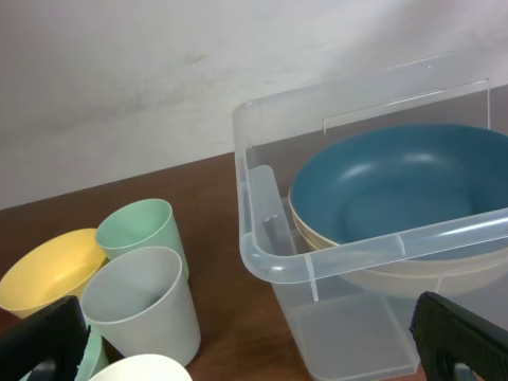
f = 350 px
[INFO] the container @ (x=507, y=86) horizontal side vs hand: right
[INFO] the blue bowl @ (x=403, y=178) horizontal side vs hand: right
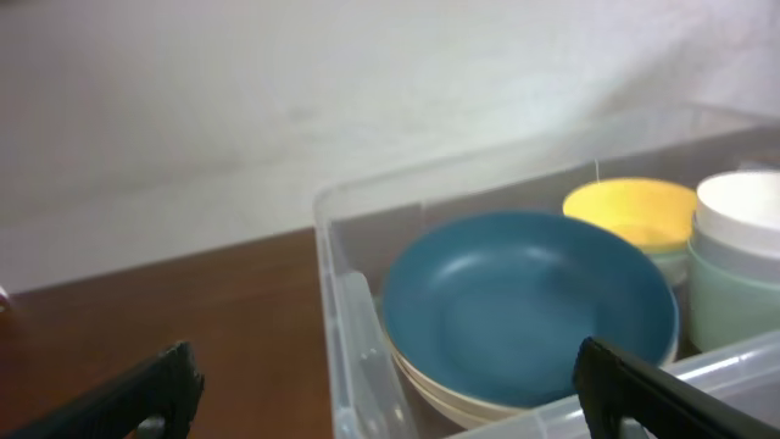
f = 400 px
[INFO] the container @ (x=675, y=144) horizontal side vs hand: right
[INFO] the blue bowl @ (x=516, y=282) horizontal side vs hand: right
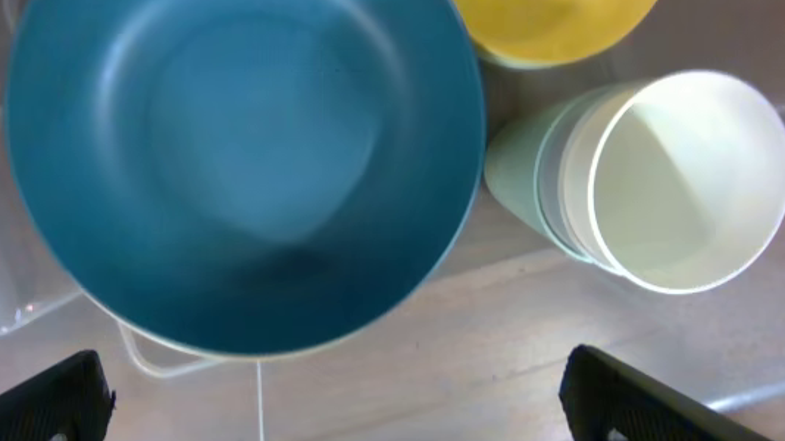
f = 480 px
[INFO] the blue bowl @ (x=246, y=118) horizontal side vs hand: left
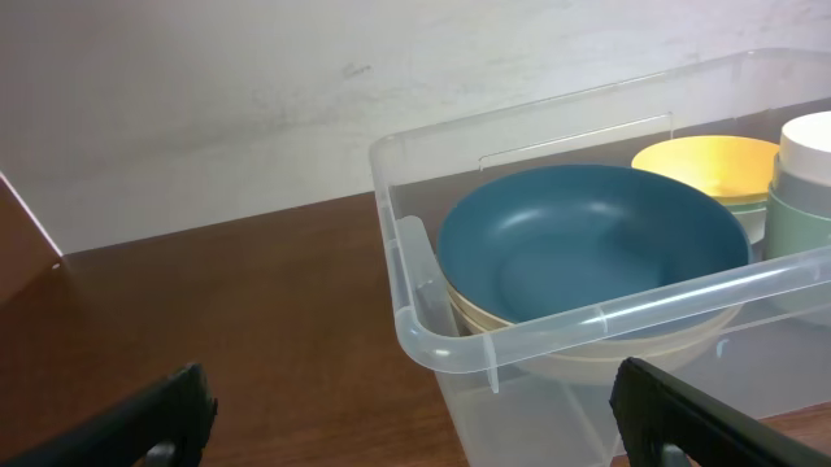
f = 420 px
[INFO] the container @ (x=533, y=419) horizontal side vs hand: right
